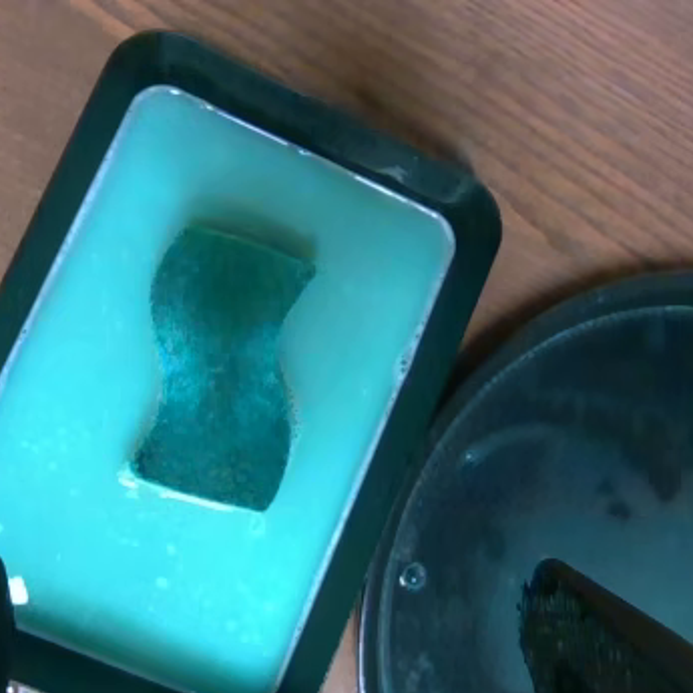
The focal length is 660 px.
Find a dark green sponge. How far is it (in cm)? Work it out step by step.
Location: (229, 284)
Endpoints: (202, 498), (239, 237)
Apparent span = sqrt((239 - 202)**2 + (498 - 237)**2) = 264 px
Real span ~ 11.4 cm
Depth = focal length * real span / apparent span = 660 * 11.4 / 264 = 28.5 cm
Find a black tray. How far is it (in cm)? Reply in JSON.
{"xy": [581, 469], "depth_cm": 32.9}
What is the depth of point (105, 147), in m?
0.302
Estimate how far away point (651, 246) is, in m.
0.346
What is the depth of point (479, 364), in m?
0.326
